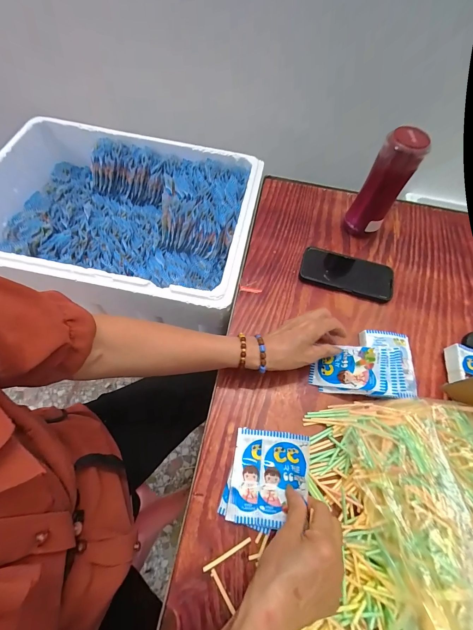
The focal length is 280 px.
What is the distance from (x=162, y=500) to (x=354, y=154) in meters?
0.887

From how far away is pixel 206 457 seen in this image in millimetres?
375

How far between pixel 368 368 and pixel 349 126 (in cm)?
47.5

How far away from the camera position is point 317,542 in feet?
0.883

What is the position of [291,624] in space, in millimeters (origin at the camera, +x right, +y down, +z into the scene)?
(48, 268, 242)

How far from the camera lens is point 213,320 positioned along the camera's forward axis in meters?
0.509

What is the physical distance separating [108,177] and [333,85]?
0.544 m

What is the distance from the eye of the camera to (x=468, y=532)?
28.4 cm

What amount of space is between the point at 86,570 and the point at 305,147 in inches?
30.41

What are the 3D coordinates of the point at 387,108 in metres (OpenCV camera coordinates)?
(0.290, -0.398, 0.537)

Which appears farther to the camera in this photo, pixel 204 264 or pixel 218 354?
pixel 204 264

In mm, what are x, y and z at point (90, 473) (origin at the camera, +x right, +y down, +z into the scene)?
(-190, 207, 364)

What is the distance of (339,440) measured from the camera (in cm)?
38.8

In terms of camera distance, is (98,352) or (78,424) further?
(78,424)

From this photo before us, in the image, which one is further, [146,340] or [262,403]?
[262,403]

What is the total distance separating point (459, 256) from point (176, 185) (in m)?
0.623

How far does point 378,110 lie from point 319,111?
137 mm

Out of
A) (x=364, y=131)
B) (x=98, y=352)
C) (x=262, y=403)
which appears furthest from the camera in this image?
(x=364, y=131)

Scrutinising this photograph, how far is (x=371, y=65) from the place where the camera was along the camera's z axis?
1.428 feet

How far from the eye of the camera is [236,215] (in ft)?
1.902

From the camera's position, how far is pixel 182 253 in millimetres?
671

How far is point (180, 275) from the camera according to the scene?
63.4cm

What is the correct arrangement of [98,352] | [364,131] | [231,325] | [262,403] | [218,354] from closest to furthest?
[98,352]
[218,354]
[262,403]
[231,325]
[364,131]
